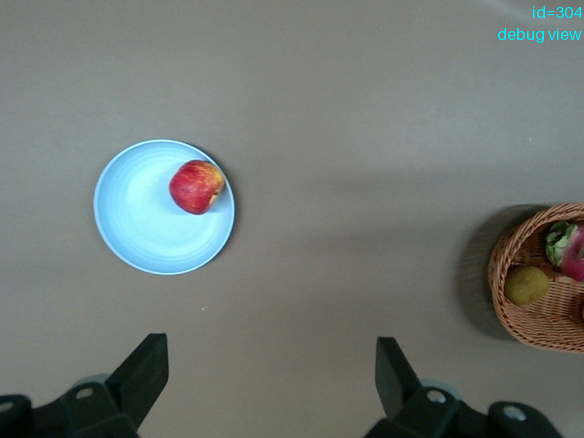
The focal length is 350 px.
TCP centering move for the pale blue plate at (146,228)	216 mm left / 21 mm up
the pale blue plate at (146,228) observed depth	537 mm
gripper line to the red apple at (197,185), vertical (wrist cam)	84 mm up
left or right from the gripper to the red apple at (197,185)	left
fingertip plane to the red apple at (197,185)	312 mm
